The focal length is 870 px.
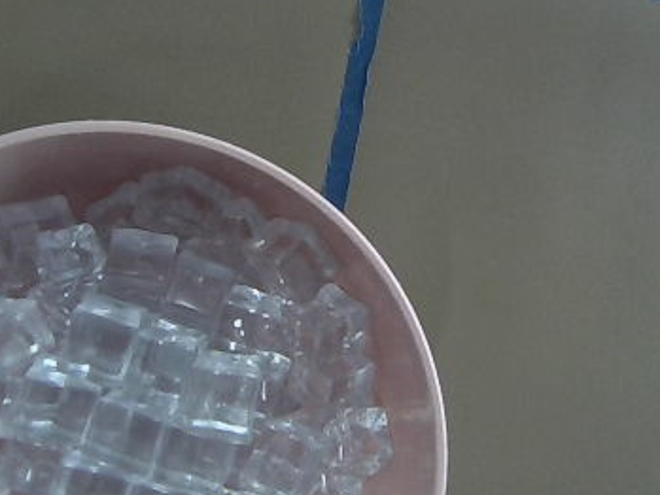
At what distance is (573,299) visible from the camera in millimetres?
359

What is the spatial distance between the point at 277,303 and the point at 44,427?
0.285 ft

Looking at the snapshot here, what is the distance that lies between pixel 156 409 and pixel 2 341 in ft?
0.18

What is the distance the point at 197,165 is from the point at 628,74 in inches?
7.18

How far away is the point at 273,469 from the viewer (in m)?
0.32

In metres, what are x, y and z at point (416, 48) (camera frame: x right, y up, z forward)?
(0.036, 0.082, 0.353)

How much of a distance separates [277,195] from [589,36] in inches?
6.18

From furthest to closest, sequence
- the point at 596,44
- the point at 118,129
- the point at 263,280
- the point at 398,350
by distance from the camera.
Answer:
the point at 596,44 → the point at 263,280 → the point at 398,350 → the point at 118,129

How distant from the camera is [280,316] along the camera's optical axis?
31.7 cm

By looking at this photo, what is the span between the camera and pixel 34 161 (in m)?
0.28

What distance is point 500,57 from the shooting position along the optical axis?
35.2cm

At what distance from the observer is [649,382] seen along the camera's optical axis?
361mm

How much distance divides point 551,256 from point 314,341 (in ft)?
0.36

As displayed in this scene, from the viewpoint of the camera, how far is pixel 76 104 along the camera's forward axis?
14.15 inches

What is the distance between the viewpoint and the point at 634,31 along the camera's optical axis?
349 mm

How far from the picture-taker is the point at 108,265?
310mm

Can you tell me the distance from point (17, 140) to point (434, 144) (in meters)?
0.16

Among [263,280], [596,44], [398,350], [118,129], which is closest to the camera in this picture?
[118,129]

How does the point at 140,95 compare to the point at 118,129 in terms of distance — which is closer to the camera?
the point at 118,129

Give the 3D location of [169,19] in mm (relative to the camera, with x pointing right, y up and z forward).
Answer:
(-65, 93, 356)

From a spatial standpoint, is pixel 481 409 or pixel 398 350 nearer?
pixel 398 350

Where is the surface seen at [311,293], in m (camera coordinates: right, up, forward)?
(-0.007, -0.016, 0.317)

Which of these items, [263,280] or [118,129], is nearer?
[118,129]
